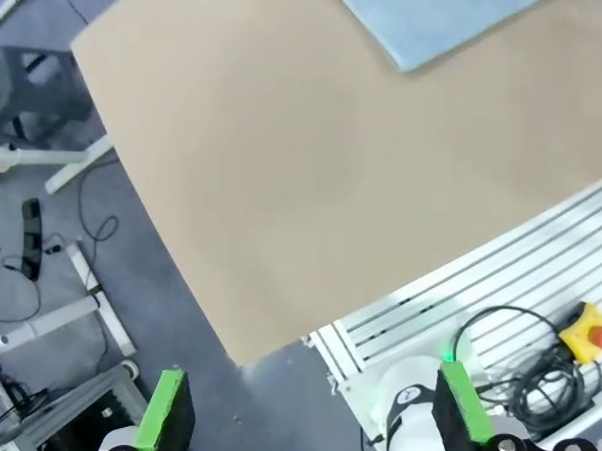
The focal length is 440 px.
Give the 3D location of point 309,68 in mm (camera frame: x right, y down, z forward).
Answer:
(10, -212, 564)

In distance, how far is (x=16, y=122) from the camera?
5.089 feet

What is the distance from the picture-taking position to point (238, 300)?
2.004ft

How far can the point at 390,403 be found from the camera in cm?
62.0

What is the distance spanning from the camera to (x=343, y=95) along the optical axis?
22.04 inches

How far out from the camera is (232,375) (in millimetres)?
1603

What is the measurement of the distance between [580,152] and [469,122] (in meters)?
0.167

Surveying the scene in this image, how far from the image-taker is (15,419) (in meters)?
1.815

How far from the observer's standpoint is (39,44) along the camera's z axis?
1.613 metres

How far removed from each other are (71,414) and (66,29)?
1541mm

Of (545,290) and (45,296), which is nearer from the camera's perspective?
(545,290)

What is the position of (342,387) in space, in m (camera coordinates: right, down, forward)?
(0.071, 0.283, 0.727)

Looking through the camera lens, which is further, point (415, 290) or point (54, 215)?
point (54, 215)

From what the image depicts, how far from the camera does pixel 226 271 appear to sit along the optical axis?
24.00 inches

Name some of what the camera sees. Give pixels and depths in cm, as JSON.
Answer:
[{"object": "yellow emergency stop button", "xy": [586, 335], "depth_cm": 59.5}, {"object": "towel", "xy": [454, 1], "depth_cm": 51.9}]

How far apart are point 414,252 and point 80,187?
153.0cm

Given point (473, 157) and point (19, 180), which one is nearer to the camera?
point (473, 157)

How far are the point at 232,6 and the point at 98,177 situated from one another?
1285 mm
